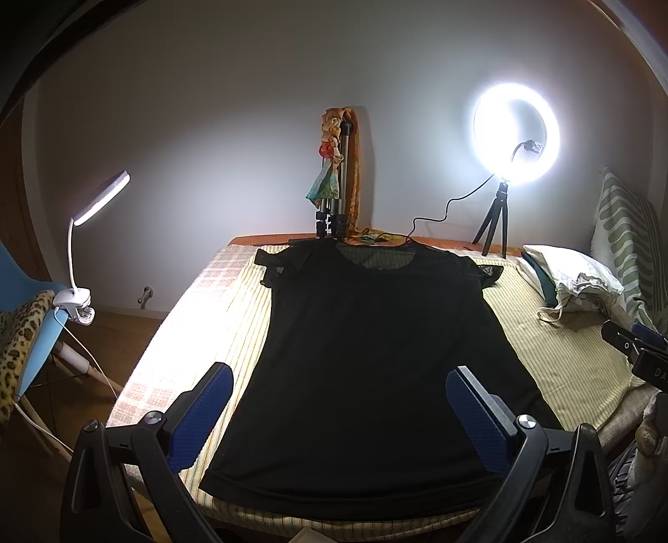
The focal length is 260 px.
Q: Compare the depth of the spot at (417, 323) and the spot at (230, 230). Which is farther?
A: spot at (230, 230)
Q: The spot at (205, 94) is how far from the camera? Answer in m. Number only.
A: 0.453
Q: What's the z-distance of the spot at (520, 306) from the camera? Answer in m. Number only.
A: 0.412
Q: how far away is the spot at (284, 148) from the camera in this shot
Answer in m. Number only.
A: 0.550
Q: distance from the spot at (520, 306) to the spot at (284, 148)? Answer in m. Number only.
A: 0.632
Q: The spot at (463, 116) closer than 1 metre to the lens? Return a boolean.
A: True
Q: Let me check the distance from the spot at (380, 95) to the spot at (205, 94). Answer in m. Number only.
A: 0.439
